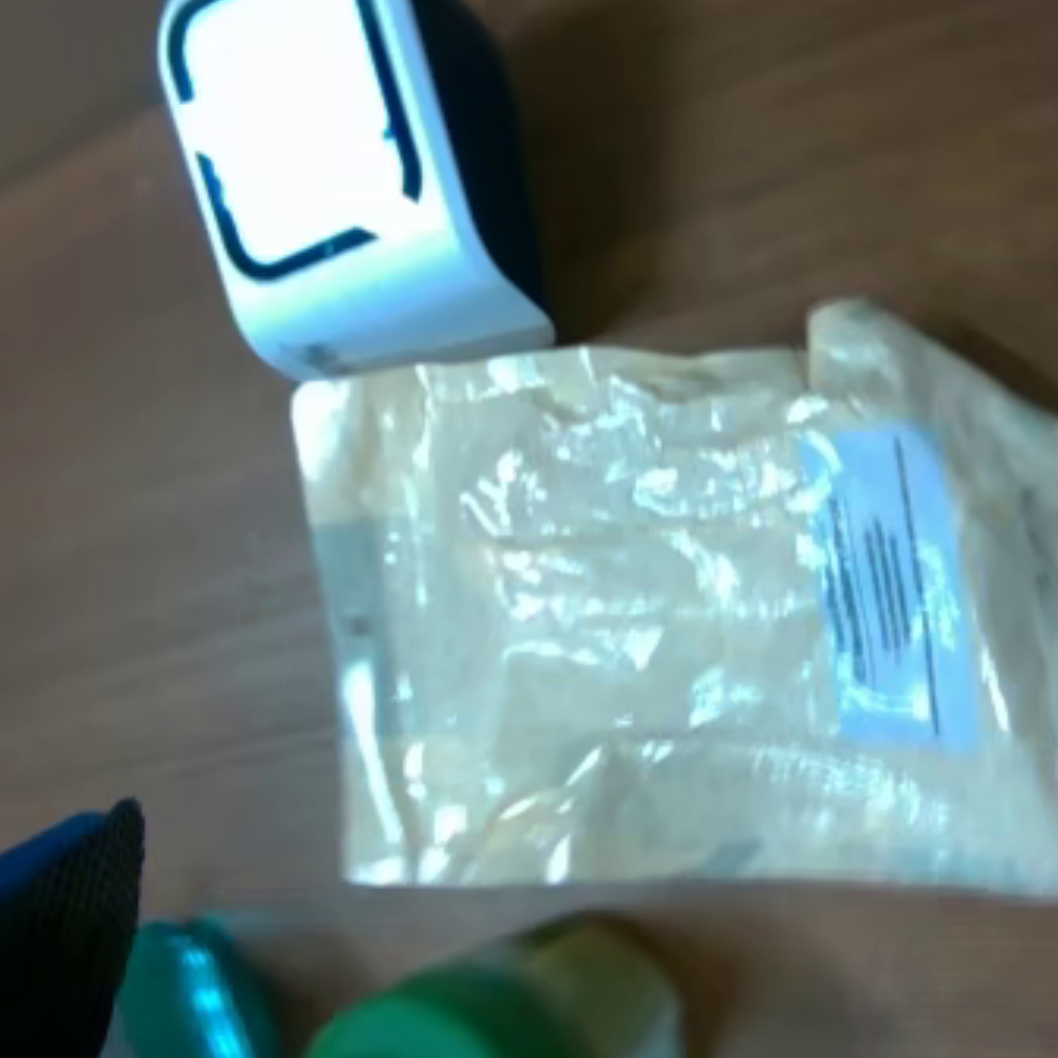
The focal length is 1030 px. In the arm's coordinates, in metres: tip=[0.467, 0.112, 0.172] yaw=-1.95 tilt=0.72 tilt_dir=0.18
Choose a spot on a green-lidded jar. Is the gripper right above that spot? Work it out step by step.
Green-lidded jar: pixel (562, 996)
Going straight down, the gripper lands at: (930, 741)
Error right in the image ~ -0.079 m
Error up in the image ~ -0.058 m
Image right, in the arm's axes = (cos(yaw), sin(yaw)) = (cos(-1.95), sin(-1.95)) = (-0.370, -0.929)
Image up, in the arm's axes = (-sin(yaw), cos(yaw)) = (0.929, -0.370)
Move = error right * image right + error up * image up = -0.079 * (-0.370, -0.929) + (-0.058) * (0.929, -0.370) = (-0.025, 0.095) m
Target = tip + move = (0.467, 0.112) + (-0.025, 0.095) = (0.442, 0.207) m
Distance to move = sqrt((-0.025)**2 + 0.095**2) = 0.098 m
Lined up (within 0.02 m)? 0.098 >= 0.02, so no
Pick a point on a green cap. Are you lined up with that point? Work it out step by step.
Green cap: pixel (458, 1015)
Going straight down, the gripper lands at: (930, 741)
Error right in the image ~ -0.087 m
Error up in the image ~ -0.054 m
Image right, in the arm's axes = (cos(yaw), sin(yaw)) = (cos(-1.95), sin(-1.95)) = (-0.370, -0.929)
Image up, in the arm's axes = (-sin(yaw), cos(yaw)) = (0.929, -0.370)
Move = error right * image right + error up * image up = -0.087 * (-0.370, -0.929) + (-0.054) * (0.929, -0.370) = (-0.018, 0.101) m
Target = tip + move = (0.467, 0.112) + (-0.018, 0.101) = (0.449, 0.213) m
Distance to move = sqrt((-0.018)**2 + 0.101**2) = 0.103 m
Lined up (within 0.02 m)? 0.103 >= 0.02, so no
